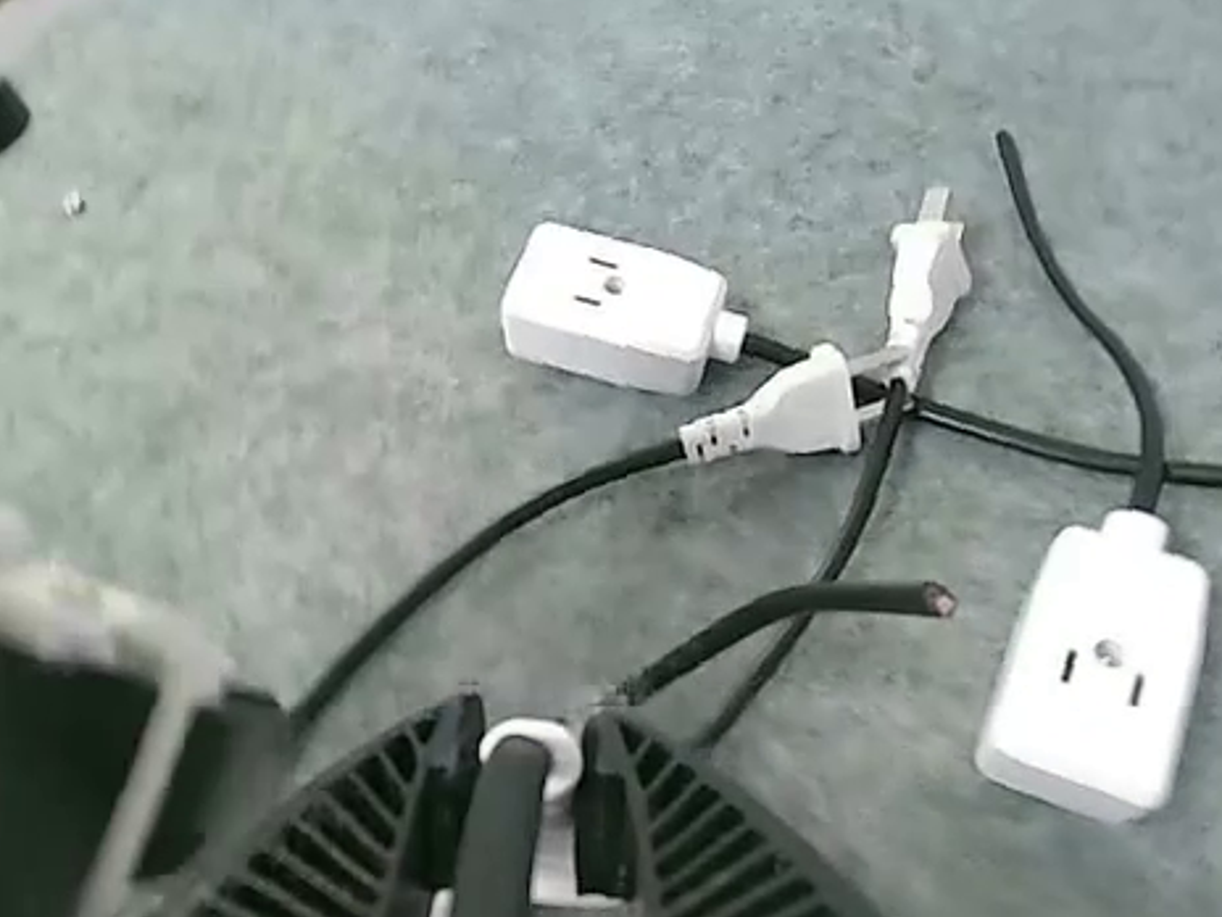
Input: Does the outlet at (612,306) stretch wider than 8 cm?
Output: no
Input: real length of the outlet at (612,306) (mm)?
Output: 51
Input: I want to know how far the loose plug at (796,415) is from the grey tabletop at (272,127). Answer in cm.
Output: 19.9
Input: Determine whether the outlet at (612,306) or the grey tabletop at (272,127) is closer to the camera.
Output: outlet
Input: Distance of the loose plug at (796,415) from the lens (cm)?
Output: 25.9
